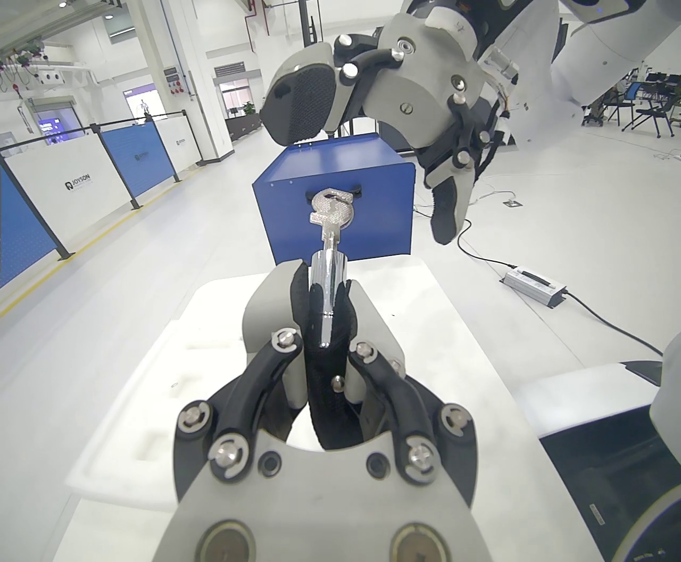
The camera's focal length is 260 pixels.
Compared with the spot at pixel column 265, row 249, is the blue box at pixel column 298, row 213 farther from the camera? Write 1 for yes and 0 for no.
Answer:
0
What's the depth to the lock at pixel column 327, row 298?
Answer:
The depth is 0.12 metres.
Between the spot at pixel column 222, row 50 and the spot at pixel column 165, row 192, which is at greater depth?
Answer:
The more distant is the spot at pixel column 222, row 50.
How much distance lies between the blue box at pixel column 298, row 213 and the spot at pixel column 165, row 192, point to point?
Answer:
Straight line: 4.72 metres.
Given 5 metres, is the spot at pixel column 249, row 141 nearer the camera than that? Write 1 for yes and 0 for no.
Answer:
0
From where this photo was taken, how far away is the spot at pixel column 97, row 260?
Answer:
It's roughly 2.45 metres from the lens.
